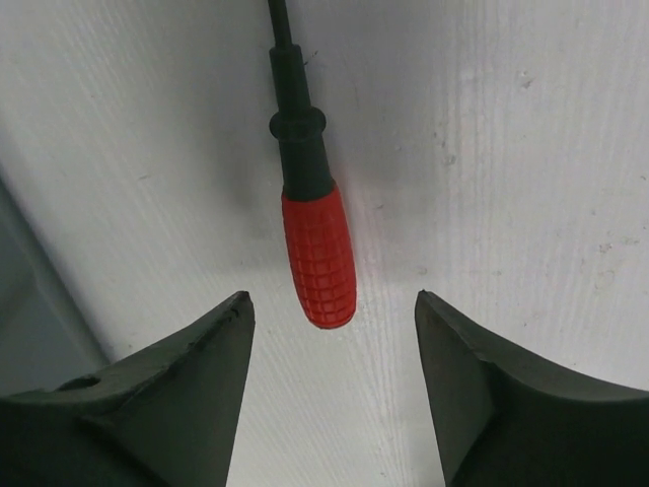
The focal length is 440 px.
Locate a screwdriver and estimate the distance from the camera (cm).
[317, 255], 15.0 centimeters
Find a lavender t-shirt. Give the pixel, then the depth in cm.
No lavender t-shirt in this image
